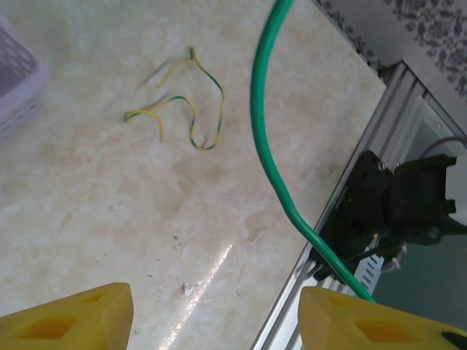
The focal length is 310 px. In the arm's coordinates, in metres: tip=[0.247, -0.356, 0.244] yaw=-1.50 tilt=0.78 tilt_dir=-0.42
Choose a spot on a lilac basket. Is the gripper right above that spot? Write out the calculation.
Lilac basket: at (9, 79)
Going straight down, the gripper lands at: (114, 269)
Offset right in the picture ≈ -0.110 m
Offset up in the picture ≈ 0.174 m
Picture right, in the arm's axes = (cos(yaw), sin(yaw)) = (cos(-1.50), sin(-1.50)) = (0.071, -0.997)
Picture up, in the arm's axes = (-sin(yaw), cos(yaw)) = (0.997, 0.071)
Move = offset right × picture right + offset up × picture up = -0.110 × (0.071, -0.997) + 0.174 × (0.997, 0.071) = (0.166, 0.122) m
Goal = tip + move = (0.247, -0.356) + (0.166, 0.122) = (0.413, -0.234) m
Distance to move = √(0.166² + 0.122²) = 0.206 m
Lined up (within 0.02 m)? 0.206 ≥ 0.02, so no
